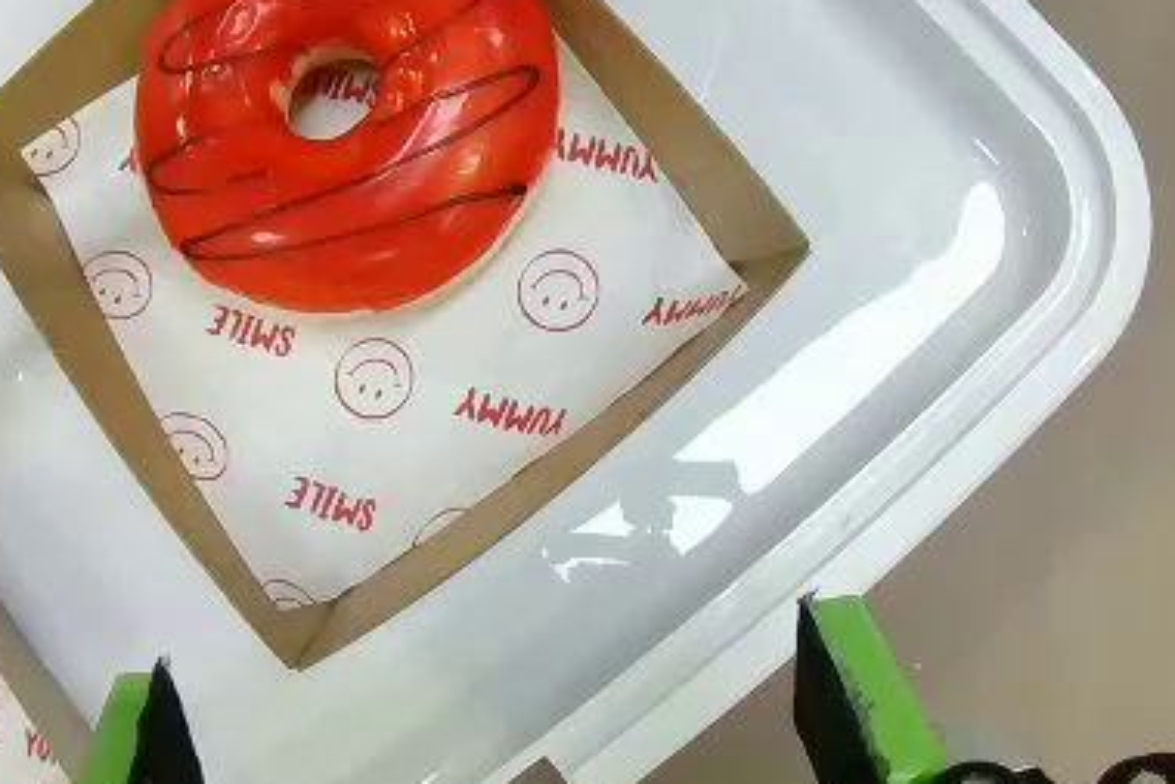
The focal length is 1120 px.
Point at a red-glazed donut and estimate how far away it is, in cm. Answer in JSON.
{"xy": [364, 221], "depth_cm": 21.8}
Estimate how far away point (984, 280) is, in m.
0.222
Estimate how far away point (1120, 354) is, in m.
0.228
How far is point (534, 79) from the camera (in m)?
0.220
